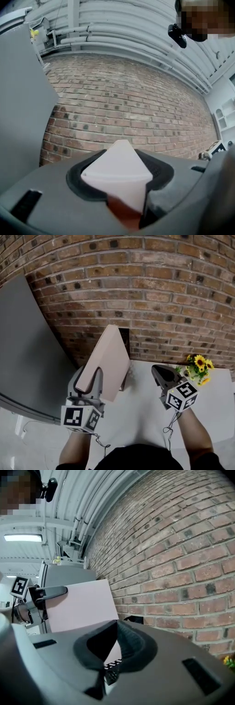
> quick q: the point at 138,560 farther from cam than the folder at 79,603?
Yes
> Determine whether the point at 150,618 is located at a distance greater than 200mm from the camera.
Yes
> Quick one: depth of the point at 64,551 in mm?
1503mm
